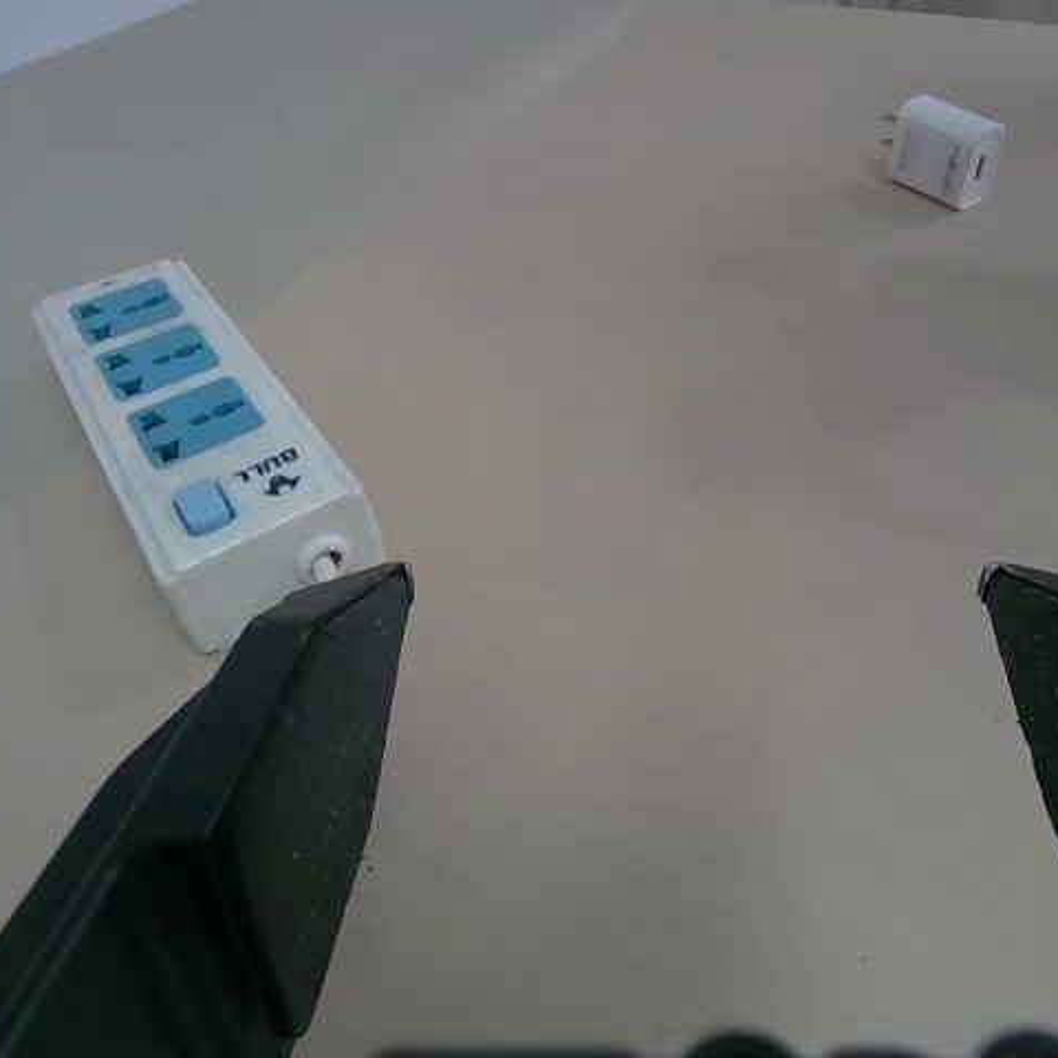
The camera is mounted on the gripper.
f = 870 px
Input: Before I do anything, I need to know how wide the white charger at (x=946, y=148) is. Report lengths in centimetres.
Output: 4.8 cm
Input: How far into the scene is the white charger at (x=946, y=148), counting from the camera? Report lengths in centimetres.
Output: 39.0 cm
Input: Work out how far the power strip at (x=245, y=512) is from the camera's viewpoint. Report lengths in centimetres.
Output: 21.4 cm
